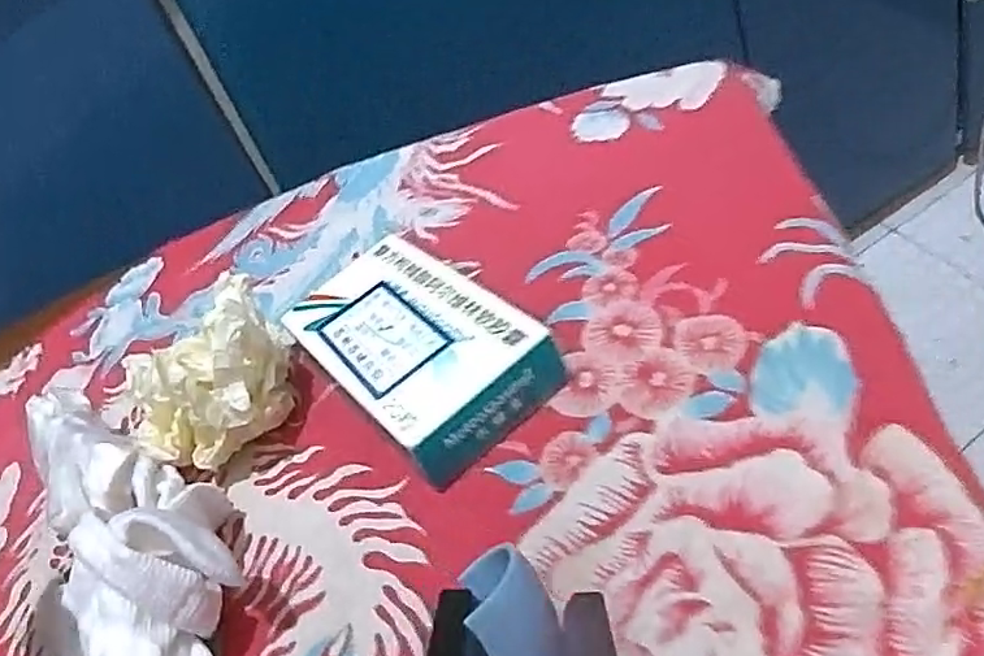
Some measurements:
<question>how far the small box at <443, 363> from the white sock-like cloth at <125, 626>
I need it in inches. Tell me briefly.</question>
<answer>Roughly 4.3 inches in a straight line.</answer>
<question>Ignore everything else; how wide is the small box at <443, 363>, in inches? Tell me briefly.</question>
<answer>roughly 1.9 inches</answer>
<question>Say which is more distant from the camera: the white sock-like cloth or the small box at <443, 363>. Answer in a sentence.</question>
<answer>The small box is deeper.</answer>
